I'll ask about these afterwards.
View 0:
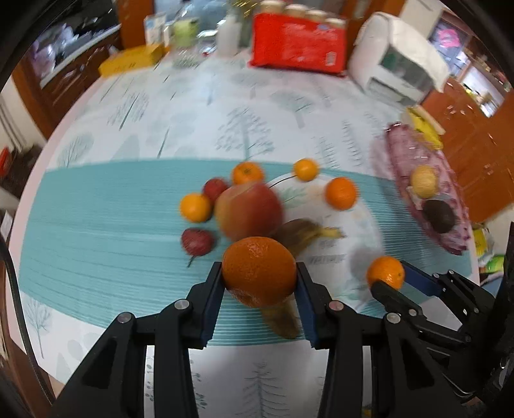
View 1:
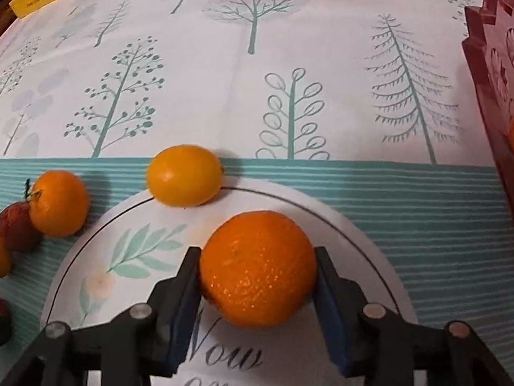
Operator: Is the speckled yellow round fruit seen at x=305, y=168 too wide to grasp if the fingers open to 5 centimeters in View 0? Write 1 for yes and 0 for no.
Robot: 0
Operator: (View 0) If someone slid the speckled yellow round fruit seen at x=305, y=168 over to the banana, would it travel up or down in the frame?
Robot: Down.
